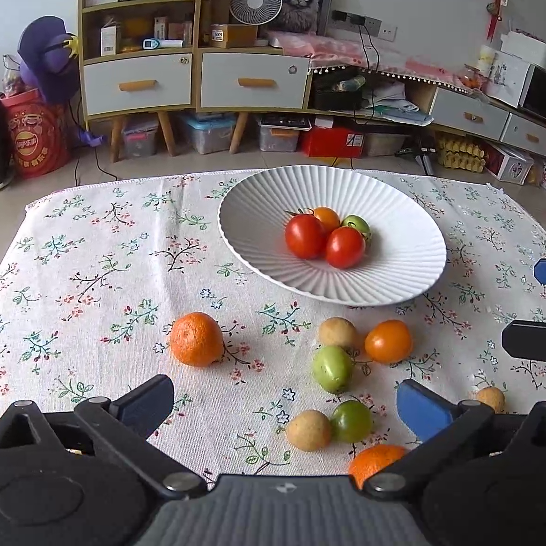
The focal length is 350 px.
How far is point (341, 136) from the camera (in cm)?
120.9
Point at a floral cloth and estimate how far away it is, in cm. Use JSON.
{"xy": [102, 265], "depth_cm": 28.9}
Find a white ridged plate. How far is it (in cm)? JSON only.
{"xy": [403, 261], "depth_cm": 30.1}
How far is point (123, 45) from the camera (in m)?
0.81
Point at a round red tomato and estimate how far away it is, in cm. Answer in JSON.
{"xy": [346, 244], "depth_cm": 29.1}
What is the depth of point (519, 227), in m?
0.45
